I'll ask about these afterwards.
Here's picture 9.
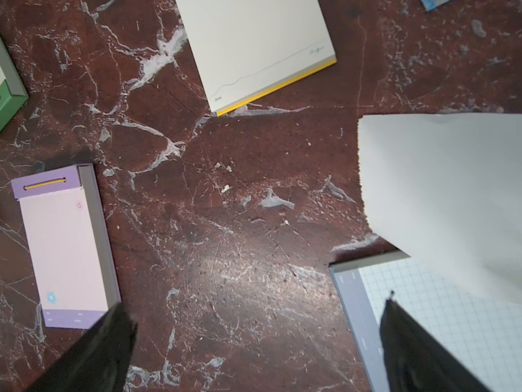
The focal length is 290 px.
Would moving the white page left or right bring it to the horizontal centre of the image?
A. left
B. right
A

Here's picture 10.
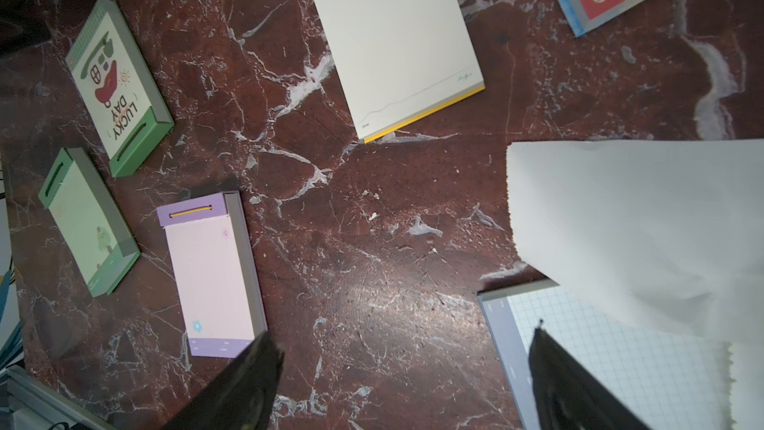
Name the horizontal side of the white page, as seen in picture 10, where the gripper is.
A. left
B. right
A

